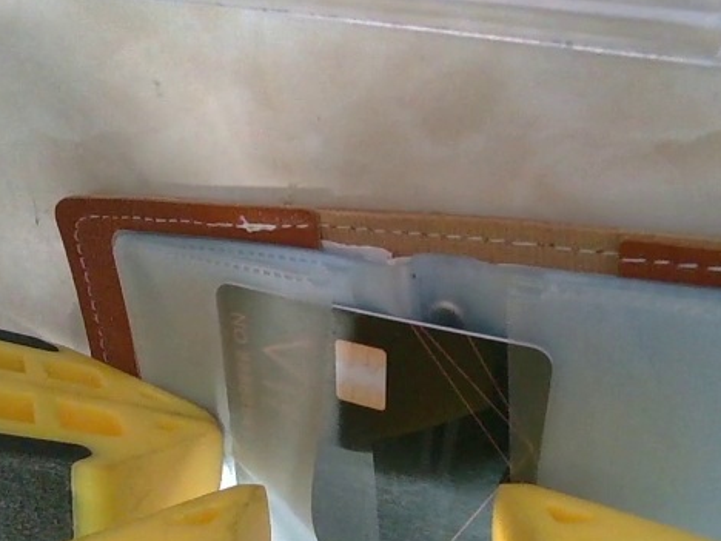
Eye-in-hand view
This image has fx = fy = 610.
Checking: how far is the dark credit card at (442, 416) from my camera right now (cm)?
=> roughly 9.4 centimetres
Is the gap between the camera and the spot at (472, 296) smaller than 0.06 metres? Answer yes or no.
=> no
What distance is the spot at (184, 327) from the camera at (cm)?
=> roughly 11.4 centimetres
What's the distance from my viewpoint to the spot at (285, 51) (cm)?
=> roughly 9.0 centimetres
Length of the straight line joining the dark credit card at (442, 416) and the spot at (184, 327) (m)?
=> roughly 0.051 metres
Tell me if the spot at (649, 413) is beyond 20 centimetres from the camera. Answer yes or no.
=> no
